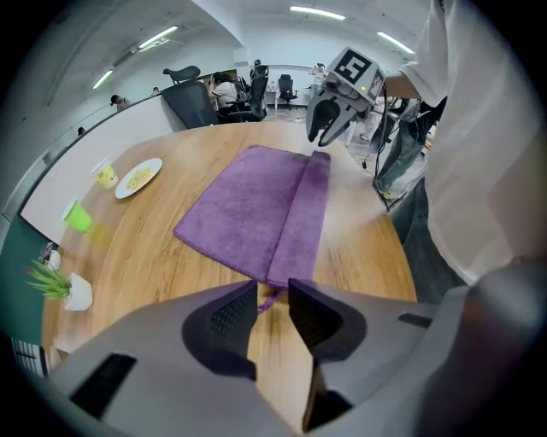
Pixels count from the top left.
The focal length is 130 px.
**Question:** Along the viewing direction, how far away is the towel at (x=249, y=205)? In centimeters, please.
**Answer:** That's 19.8 centimeters.

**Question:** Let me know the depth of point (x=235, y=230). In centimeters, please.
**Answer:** Close to 17.3 centimeters.

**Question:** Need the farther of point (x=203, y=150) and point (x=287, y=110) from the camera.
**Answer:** Point (x=287, y=110), by depth.

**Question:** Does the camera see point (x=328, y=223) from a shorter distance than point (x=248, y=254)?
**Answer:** nope

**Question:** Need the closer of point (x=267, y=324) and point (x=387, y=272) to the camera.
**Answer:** Looks like point (x=267, y=324).

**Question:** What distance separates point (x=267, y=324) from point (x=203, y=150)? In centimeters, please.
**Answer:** Looks like 40.3 centimeters.

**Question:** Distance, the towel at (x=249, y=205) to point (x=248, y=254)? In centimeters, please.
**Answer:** That's roughly 7.9 centimeters.

